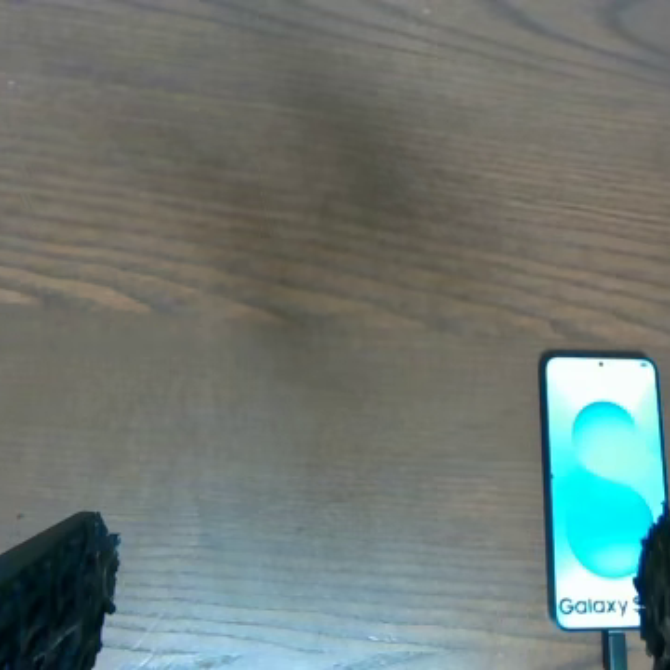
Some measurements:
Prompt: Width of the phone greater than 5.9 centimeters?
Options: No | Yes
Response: Yes

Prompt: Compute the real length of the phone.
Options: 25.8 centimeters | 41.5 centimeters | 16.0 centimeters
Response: 16.0 centimeters

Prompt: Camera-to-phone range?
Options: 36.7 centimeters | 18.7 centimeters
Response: 36.7 centimeters

